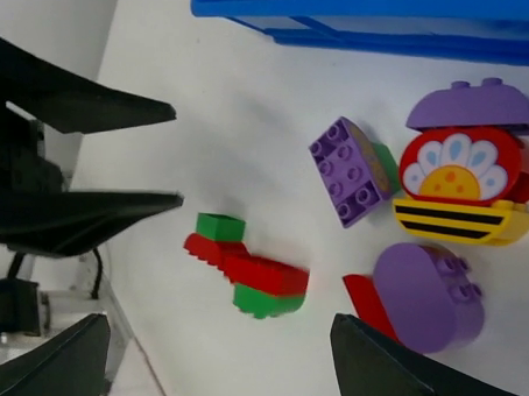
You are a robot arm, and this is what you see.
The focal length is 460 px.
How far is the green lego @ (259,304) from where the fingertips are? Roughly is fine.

~20cm

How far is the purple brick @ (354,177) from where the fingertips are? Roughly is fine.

~16cm

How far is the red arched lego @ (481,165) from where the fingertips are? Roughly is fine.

~16cm

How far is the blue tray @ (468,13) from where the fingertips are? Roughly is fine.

~15cm

